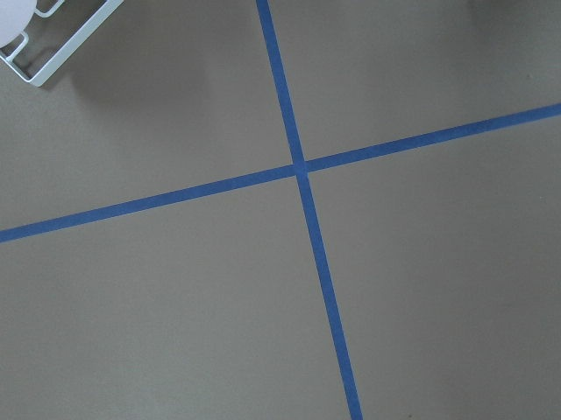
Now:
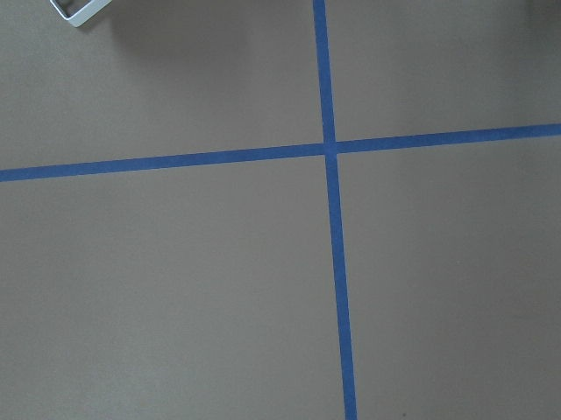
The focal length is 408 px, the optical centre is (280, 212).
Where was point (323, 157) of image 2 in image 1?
[294, 177]
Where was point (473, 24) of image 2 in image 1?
[420, 30]
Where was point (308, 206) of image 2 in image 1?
[287, 226]
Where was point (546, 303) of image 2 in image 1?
[530, 287]
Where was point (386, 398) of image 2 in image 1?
[389, 402]
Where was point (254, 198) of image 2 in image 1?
[234, 226]
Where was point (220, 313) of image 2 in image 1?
[217, 343]
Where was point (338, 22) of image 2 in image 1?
[290, 46]
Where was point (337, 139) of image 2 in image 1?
[305, 158]
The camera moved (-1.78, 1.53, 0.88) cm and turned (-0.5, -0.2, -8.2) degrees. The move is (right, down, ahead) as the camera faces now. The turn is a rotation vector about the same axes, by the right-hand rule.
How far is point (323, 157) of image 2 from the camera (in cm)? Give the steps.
Same point in image 1: (294, 177)
Lens distortion: small
Without the rotation = (294, 177) rotated by (0.5, 0.2, 8.2) degrees = (301, 176)
Disparity in x = 301 - 323 = -22 px
Pixels from centre = 301 - 280 = 21 px
Depth = (focal length * move right - pixels from centre * move ahead) / disparity = (408 * (-1.78) - 21 * 0.88) / (-22) = (-726.24 - 18.48) / (-22) = -744.72 / (-22) = 33.9 cm
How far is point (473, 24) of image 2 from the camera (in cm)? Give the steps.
Same point in image 1: (420, 30)
Lens distortion: small
Without the rotation = (420, 30) rotated by (0.5, 0.2, 8.2) degrees = (447, 48)
Disparity in x = 447 - 473 = -26 px
Pixels from centre = 447 - 280 = 167 px
Depth = (focal length * move right - pixels from centre * move ahead) / disparity = (408 * (-1.78) - 167 * 0.88) / (-26) = (-726.24 - 146.96) / (-26) = -873.2 / (-26) = 33.6 cm
